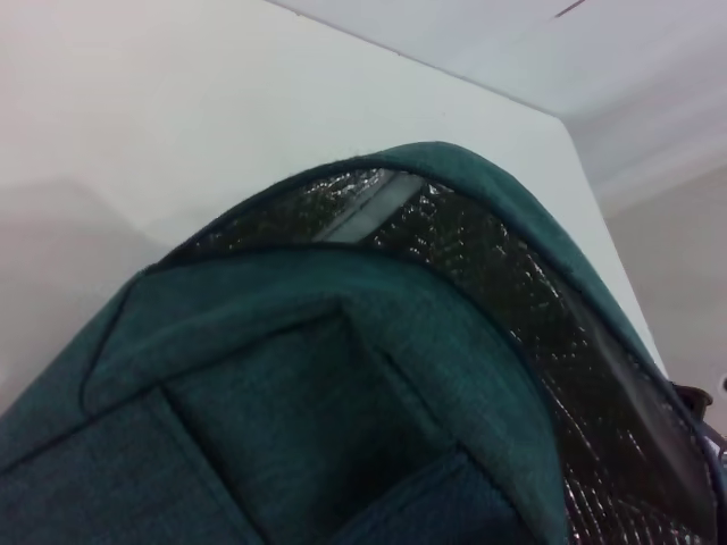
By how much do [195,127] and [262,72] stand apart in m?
0.083

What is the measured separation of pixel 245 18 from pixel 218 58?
1.92 inches

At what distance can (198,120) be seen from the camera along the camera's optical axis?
373 mm

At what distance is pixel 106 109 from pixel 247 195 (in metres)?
0.086

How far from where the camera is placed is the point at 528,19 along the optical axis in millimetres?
580

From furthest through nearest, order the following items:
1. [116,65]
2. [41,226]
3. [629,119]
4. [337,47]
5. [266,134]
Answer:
[629,119], [337,47], [266,134], [116,65], [41,226]

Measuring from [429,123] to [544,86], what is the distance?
0.209m

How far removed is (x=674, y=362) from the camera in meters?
1.499

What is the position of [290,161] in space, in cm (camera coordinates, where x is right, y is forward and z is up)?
(-4.0, 42.4, 7.0)

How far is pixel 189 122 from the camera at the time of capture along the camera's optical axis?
36.9 centimetres

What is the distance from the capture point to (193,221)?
13.62 inches

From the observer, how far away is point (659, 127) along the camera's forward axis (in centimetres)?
99.2

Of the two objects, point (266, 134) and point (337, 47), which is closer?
point (266, 134)

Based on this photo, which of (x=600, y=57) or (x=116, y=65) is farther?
(x=600, y=57)

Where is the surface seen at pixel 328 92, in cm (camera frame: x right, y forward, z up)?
(-1.9, 48.3, 12.8)

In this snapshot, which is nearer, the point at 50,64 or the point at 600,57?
the point at 50,64

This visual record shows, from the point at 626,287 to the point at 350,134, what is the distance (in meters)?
0.485

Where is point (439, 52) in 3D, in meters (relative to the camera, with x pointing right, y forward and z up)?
(0.071, 0.595, 0.191)

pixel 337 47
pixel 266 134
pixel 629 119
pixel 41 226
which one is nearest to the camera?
pixel 41 226

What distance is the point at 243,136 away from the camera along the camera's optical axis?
0.398m

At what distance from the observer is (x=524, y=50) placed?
2.080 feet

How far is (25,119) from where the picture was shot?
0.295m

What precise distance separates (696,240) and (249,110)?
50.34 inches
